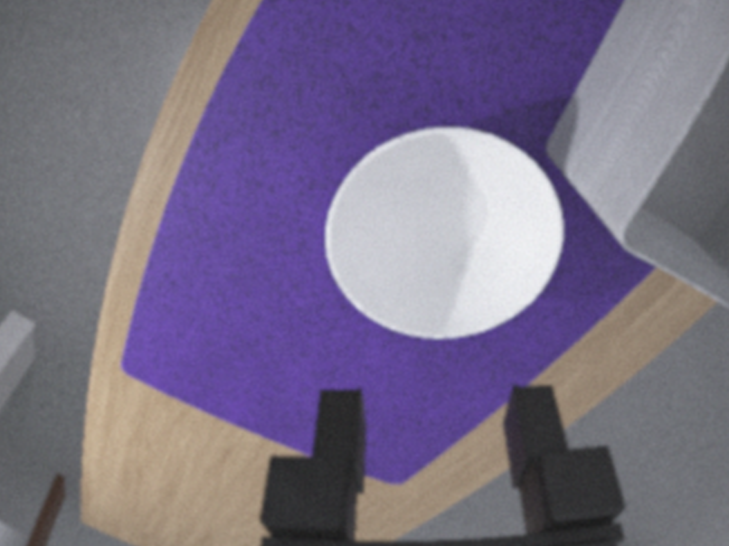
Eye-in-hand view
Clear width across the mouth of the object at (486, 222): 15.8cm
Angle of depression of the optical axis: 57 degrees
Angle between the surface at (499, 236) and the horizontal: 32 degrees
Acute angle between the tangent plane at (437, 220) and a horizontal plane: 0 degrees
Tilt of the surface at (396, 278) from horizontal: 39 degrees
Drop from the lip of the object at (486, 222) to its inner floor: 4.8cm
